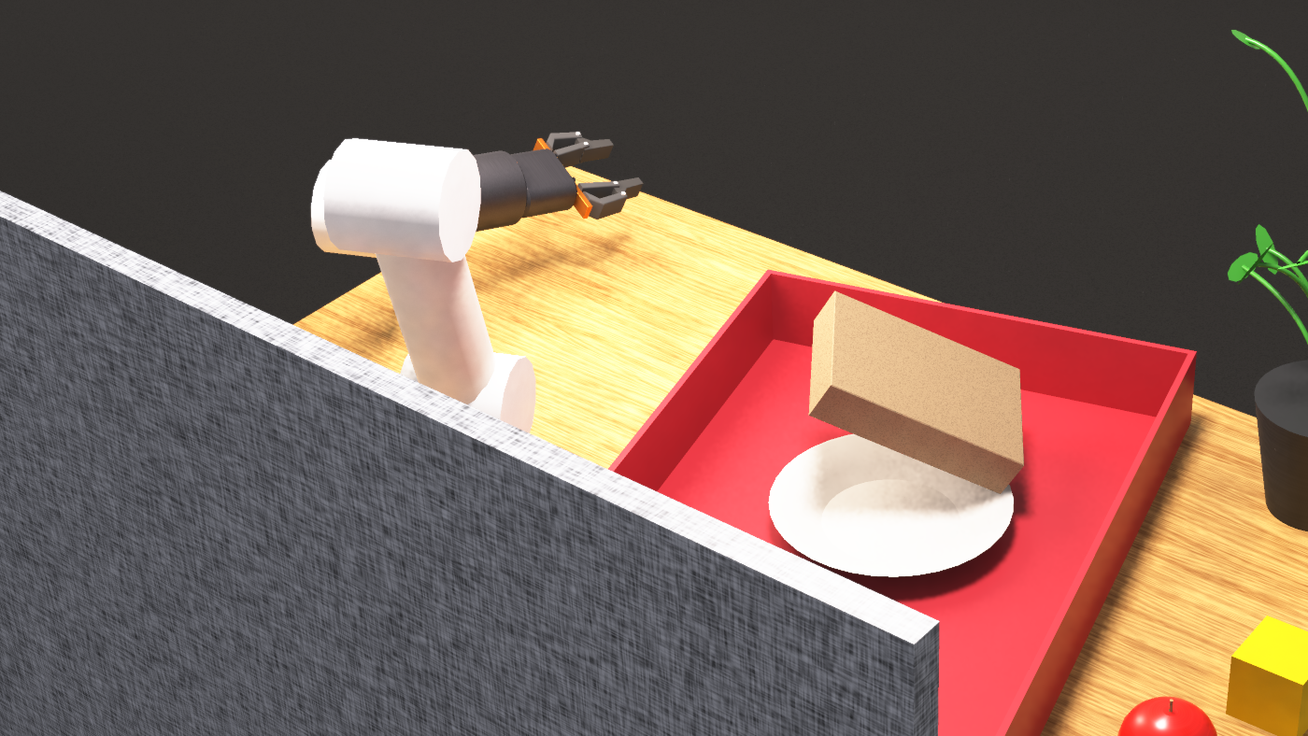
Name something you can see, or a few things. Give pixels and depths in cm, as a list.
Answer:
- plate (883, 510): 199.1 cm

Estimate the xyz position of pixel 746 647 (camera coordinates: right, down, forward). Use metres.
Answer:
(0.045, 0.136, 1.157)

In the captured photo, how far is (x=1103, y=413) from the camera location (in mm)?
2097

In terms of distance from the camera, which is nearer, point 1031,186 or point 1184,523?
point 1184,523

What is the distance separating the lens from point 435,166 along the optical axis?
178.2cm

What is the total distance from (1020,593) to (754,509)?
0.800 feet

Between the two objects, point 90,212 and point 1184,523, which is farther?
point 90,212

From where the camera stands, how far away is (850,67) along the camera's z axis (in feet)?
14.009

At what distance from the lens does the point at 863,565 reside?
192.2 cm

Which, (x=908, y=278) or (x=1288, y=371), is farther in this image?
(x=908, y=278)

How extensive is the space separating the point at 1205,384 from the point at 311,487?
2239 mm

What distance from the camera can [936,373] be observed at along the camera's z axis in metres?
1.979

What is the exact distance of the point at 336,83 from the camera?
4.334m

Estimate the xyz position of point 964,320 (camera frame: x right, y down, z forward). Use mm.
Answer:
(277, -42, 2122)

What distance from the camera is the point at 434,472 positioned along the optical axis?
4.160 ft

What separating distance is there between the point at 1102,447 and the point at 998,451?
0.502ft

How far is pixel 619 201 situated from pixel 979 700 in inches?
28.14

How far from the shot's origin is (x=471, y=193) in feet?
6.012
